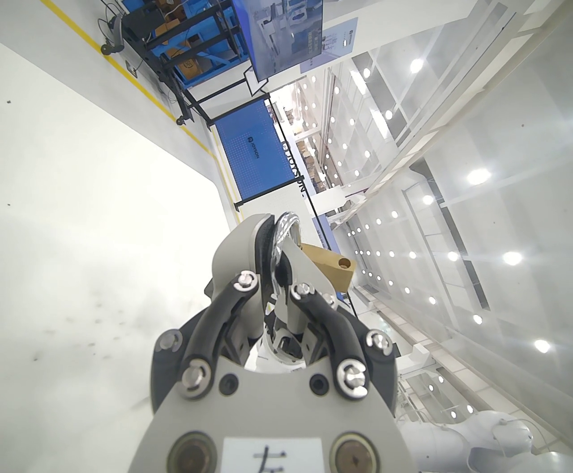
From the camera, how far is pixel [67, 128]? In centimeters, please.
About 25.4 centimeters.
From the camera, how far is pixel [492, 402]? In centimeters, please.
About 465.9 centimeters.
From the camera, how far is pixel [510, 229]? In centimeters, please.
About 453.2 centimeters.
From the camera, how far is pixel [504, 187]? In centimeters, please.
About 444.7 centimeters.
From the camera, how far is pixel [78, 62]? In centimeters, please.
About 115.0 centimeters.
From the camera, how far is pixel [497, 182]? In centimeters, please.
About 455.0 centimeters.
